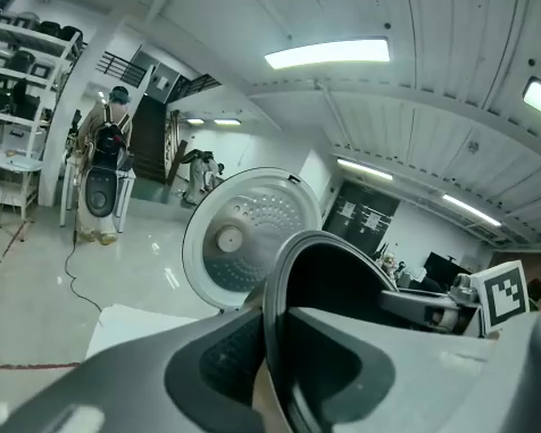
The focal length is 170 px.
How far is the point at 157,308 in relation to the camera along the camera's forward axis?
1.189m

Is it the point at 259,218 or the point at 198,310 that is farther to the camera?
the point at 198,310

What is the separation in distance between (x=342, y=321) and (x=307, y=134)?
3981mm

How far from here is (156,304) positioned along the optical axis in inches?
48.30

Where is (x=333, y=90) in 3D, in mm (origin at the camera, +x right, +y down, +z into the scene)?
(784, -1606, 1834)

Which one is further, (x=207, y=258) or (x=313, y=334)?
(x=207, y=258)

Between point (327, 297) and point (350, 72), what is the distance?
245.7 cm

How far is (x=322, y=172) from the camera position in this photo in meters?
4.115

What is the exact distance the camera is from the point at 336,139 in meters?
3.512

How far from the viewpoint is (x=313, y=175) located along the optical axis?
3.888 meters

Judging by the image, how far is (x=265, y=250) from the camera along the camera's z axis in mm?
297

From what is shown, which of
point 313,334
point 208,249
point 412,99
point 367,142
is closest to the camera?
point 313,334

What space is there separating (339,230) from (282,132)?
131.93 inches

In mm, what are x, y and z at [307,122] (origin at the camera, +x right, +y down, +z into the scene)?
(778, -2026, 3387)

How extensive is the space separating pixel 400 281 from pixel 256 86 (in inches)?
211.04

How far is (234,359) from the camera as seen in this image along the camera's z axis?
0.253ft

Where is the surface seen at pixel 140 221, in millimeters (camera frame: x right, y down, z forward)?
(-2069, 54, 2366)

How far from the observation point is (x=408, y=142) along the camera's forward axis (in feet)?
7.281

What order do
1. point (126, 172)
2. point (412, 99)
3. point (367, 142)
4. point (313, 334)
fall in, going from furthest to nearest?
point (367, 142), point (126, 172), point (412, 99), point (313, 334)

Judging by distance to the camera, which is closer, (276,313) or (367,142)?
(276,313)

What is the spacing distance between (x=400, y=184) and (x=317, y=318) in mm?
4699

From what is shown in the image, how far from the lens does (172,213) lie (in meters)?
3.034

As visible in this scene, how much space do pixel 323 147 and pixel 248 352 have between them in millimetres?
4200
